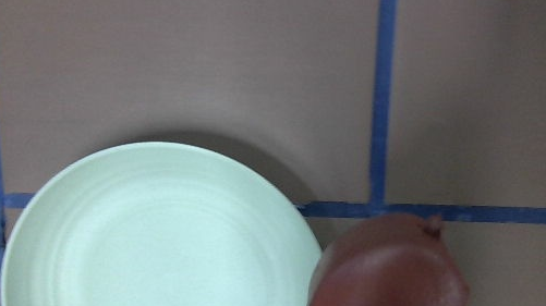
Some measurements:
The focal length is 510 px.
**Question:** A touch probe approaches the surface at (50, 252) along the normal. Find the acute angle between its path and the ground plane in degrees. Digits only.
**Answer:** 59

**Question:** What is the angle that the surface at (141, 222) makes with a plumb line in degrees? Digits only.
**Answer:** 88

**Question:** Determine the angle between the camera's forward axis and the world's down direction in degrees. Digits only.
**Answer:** 9

